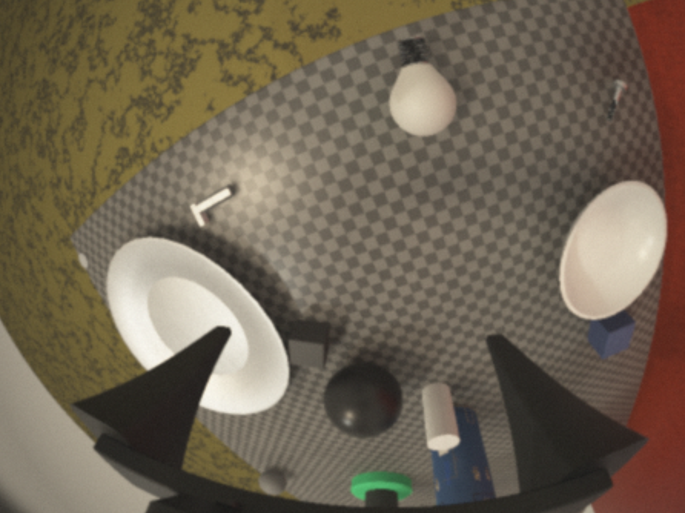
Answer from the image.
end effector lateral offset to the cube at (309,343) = Left: 4.6 cm
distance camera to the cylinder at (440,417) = 22.5 cm
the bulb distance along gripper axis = 8.3 cm
